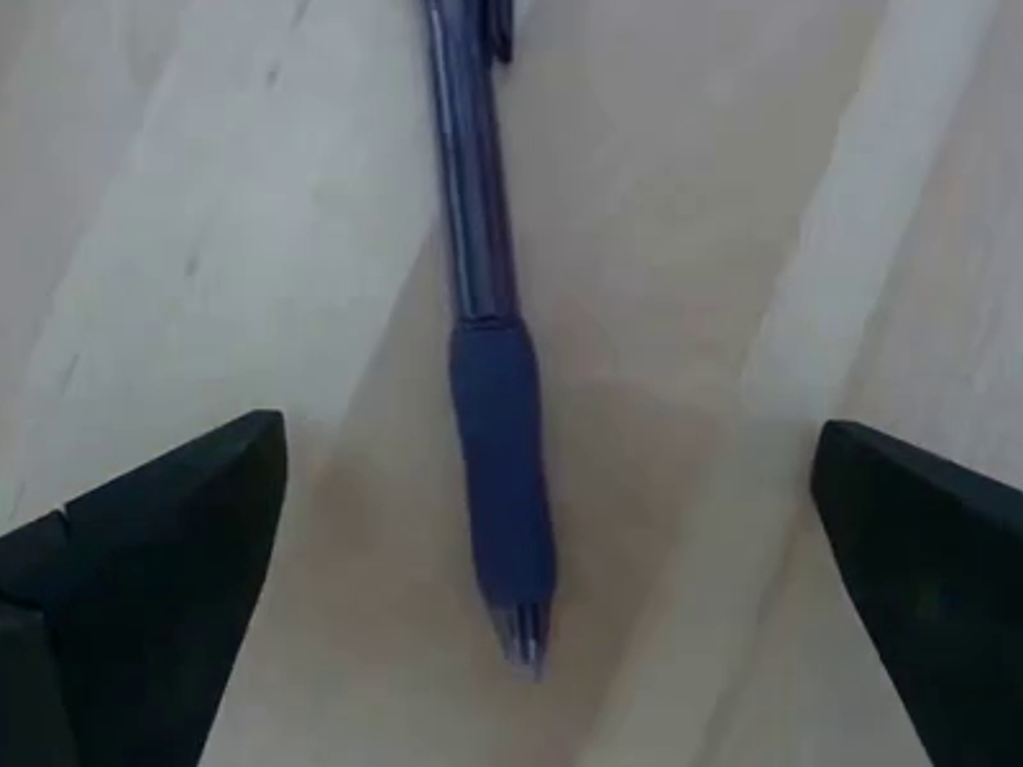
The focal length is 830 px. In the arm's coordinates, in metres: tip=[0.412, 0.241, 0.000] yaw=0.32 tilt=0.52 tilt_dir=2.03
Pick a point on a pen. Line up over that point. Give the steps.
Pen: pixel (517, 584)
Spot straight below the gripper: (554, 459)
Offset right in the picture ≈ -0.005 m
Offset up in the picture ≈ -0.015 m
Picture right, in the arm's axes = (cos(yaw), sin(yaw)) = (cos(0.32), sin(0.32)) = (0.949, 0.315)
Picture up, in the arm's axes = (-sin(yaw), cos(yaw)) = (-0.315, 0.949)
Move = offset right × picture right + offset up × picture up = -0.005 × (0.949, 0.315) + (-0.015) × (-0.315, 0.949) = (0.000, -0.016) m
New position = tip + move = (0.412, 0.241) + (0.000, -0.016) = (0.412, 0.225) m
Distance to move = √(0.000² + (-0.016)²) = 0.016 m
Lined up before the move (within 0.02 m)? 0.016 < 0.02, so yes
